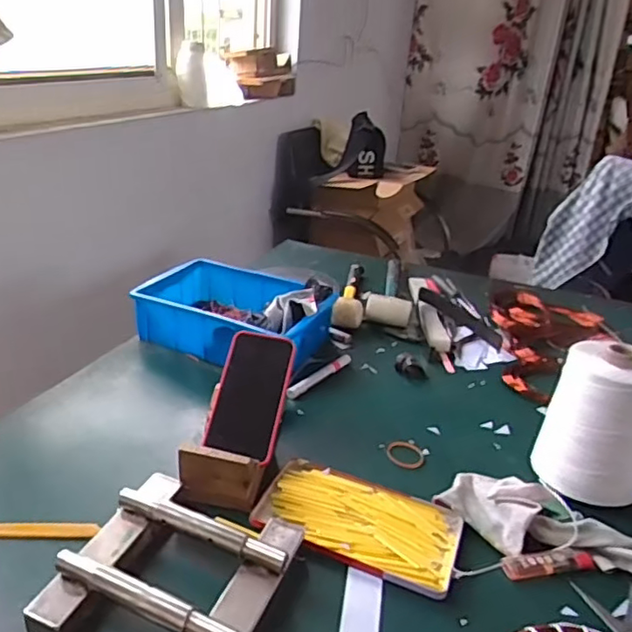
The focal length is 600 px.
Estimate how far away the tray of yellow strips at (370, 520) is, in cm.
63.6
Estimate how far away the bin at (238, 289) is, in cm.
99.6
